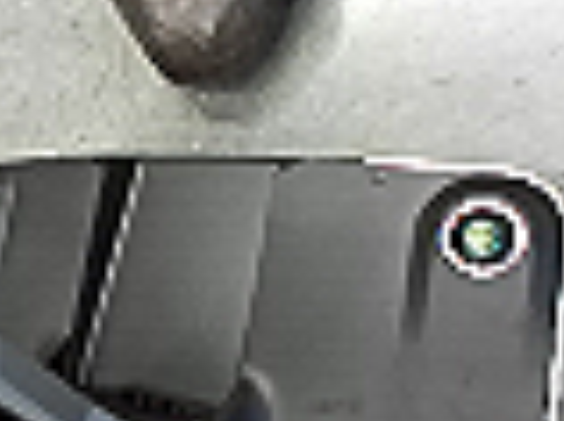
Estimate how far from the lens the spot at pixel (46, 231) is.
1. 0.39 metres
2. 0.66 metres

2

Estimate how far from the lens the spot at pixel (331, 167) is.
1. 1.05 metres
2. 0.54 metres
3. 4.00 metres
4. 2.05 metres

2

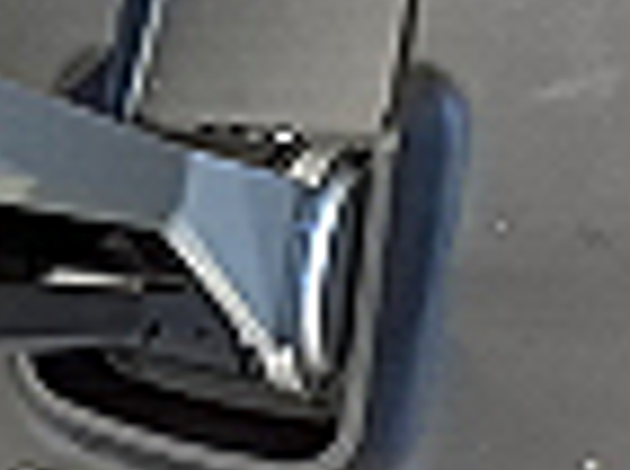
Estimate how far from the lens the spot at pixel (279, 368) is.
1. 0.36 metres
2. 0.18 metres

1

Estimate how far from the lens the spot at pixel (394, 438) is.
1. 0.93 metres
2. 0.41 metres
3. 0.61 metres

2

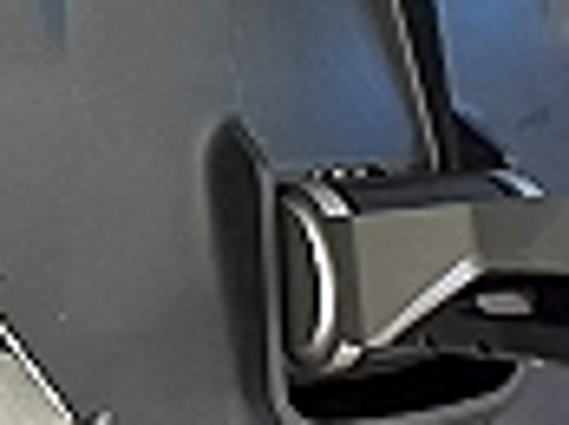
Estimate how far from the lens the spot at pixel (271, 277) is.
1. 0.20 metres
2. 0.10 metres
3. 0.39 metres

3

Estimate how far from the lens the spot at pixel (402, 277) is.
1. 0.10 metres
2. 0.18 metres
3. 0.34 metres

3

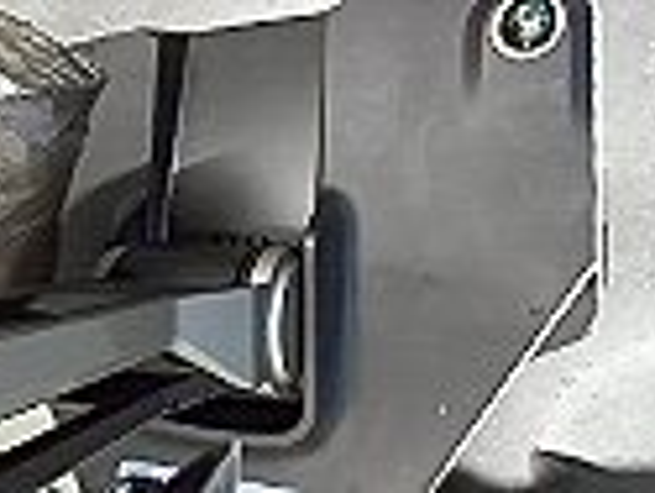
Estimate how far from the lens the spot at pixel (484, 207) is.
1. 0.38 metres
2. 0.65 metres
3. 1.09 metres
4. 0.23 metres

1

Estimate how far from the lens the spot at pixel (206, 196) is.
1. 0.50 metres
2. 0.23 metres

1

